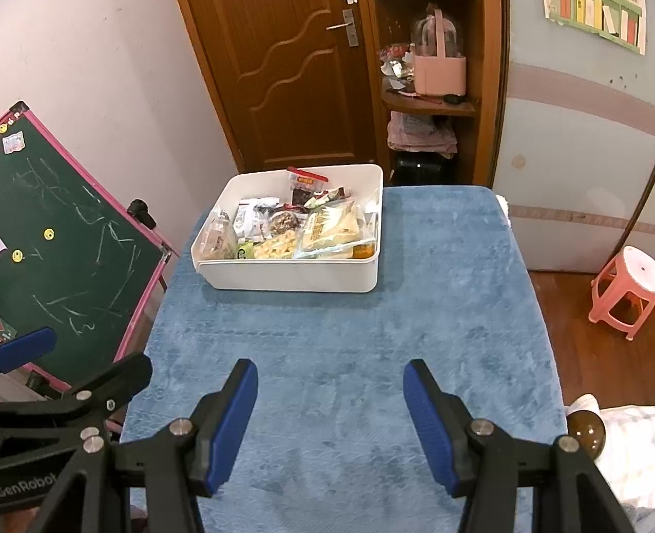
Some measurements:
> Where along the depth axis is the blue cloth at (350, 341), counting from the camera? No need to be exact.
About 0.44 m.
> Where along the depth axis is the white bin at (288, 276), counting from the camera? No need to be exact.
About 0.48 m.
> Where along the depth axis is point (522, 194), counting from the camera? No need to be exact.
About 0.95 m.
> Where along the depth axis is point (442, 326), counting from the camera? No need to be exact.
About 0.43 m.
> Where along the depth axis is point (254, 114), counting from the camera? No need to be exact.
About 1.57 m.
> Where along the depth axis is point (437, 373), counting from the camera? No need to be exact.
About 0.38 m.
